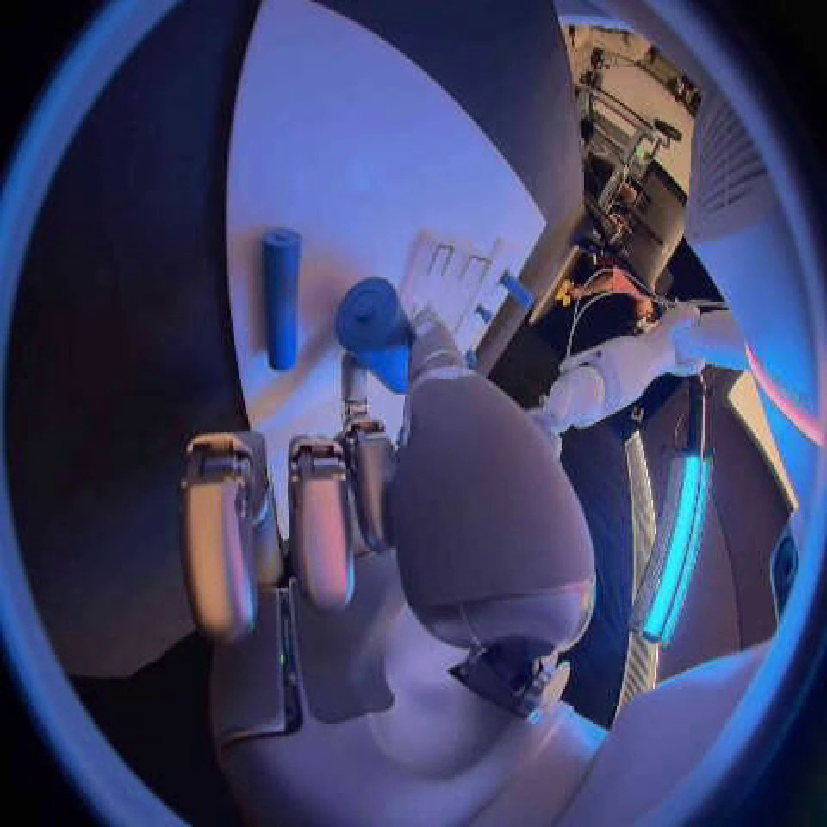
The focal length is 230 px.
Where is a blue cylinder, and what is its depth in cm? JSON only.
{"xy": [279, 298], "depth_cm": 7.5}
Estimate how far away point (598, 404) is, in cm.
33.1
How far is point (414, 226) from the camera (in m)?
0.12
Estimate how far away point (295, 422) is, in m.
0.15
